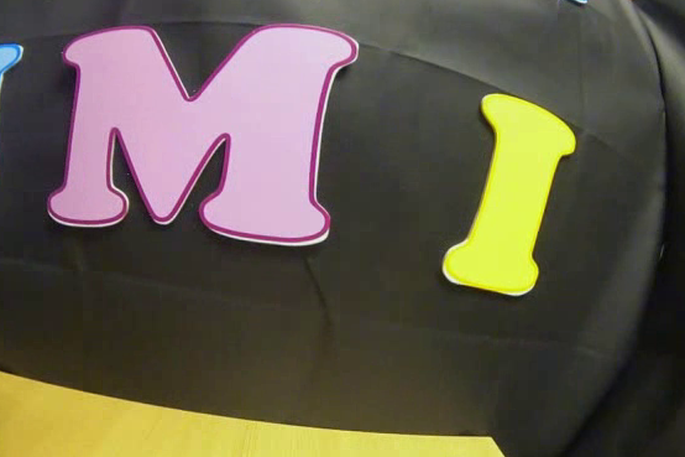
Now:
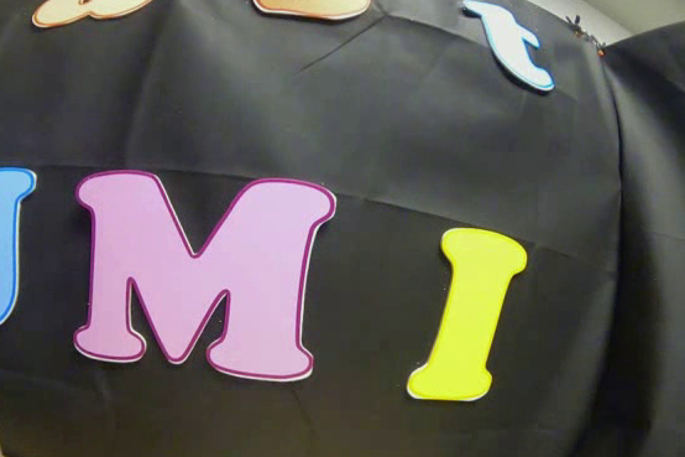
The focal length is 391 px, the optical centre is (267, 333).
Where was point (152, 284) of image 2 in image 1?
[139, 133]
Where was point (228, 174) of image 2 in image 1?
[234, 21]
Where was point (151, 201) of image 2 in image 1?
[144, 50]
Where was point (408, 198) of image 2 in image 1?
[441, 57]
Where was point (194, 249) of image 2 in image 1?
[190, 92]
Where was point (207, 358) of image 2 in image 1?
[200, 216]
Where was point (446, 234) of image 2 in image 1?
[487, 98]
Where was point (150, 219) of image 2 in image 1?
[141, 68]
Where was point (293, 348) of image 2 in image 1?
[306, 204]
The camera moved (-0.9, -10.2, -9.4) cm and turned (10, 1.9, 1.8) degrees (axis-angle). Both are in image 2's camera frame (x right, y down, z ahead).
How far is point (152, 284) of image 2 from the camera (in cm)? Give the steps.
Match in image 1: (139, 133)
Lens distortion: too large to triangulate
Depth by eye: about 48.4 cm
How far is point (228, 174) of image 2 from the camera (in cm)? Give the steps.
Match in image 1: (234, 21)
Lens distortion: too large to triangulate
Depth by eye: about 44.9 cm
